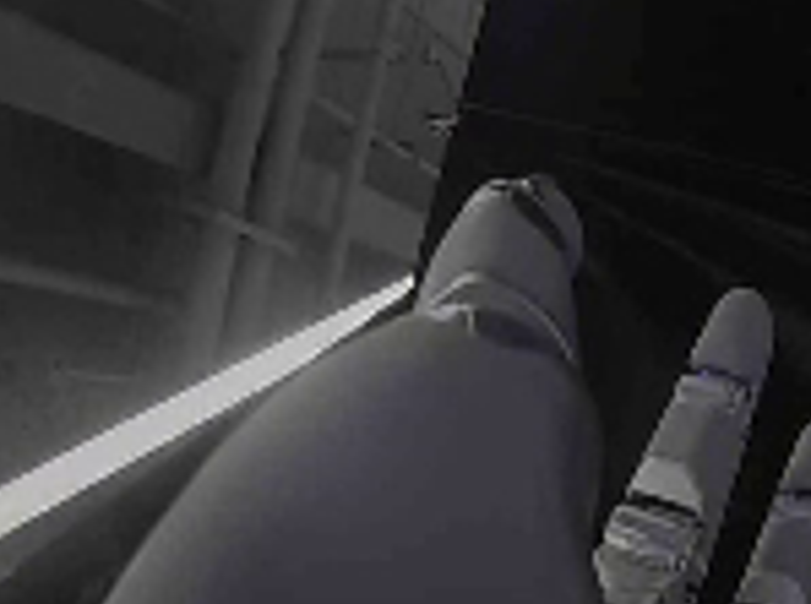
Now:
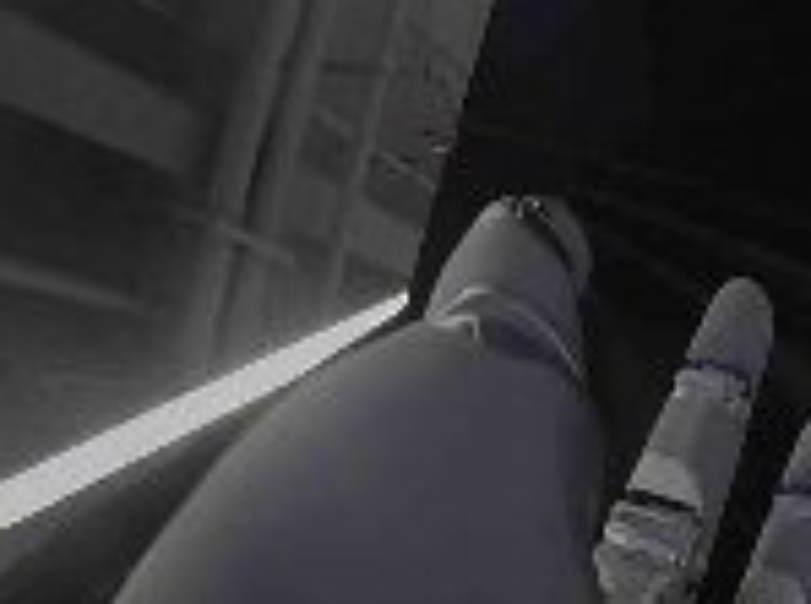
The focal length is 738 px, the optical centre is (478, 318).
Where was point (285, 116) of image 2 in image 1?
[285, 107]
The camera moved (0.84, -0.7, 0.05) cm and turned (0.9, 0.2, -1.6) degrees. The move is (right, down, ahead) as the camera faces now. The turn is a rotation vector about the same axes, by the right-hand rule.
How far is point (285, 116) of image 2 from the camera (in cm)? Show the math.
In image 1: (285, 107)
Lens distortion: too large to triangulate
Depth: about 284.3 cm
